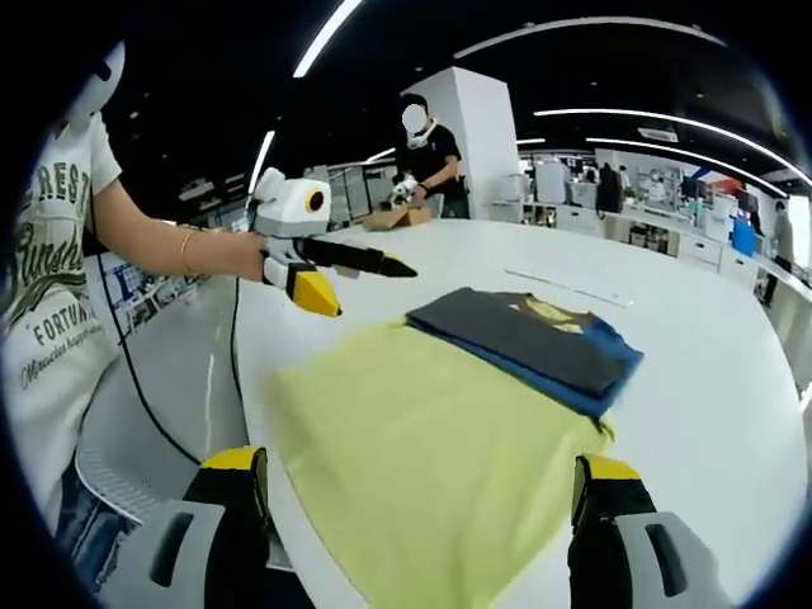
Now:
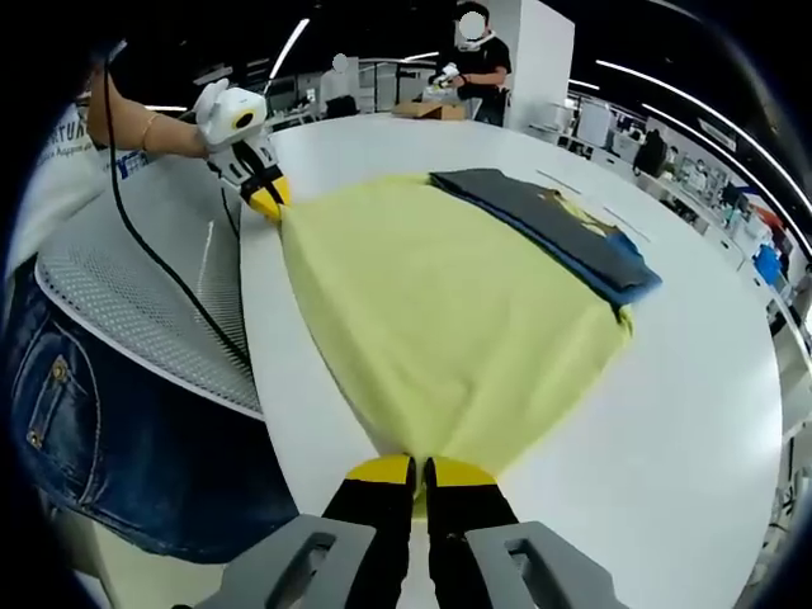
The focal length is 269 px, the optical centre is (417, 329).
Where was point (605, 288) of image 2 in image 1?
[584, 401]
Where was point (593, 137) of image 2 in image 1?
[553, 196]
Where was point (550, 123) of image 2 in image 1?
[511, 196]
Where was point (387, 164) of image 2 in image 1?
[365, 303]
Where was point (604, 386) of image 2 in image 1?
hidden
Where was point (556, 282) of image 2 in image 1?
[533, 415]
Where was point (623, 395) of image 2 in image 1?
hidden
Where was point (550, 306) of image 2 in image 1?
[528, 445]
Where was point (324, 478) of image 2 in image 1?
out of view
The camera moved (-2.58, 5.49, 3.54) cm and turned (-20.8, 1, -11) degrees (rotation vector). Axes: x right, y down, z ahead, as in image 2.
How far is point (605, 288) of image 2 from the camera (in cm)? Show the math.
Match in image 1: (584, 401)
Lens distortion: too large to triangulate
Estimated depth ≈ 20.5 cm
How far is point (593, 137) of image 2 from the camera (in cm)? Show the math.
Match in image 1: (553, 196)
Lens distortion: too large to triangulate
Estimated depth ≈ 147.2 cm
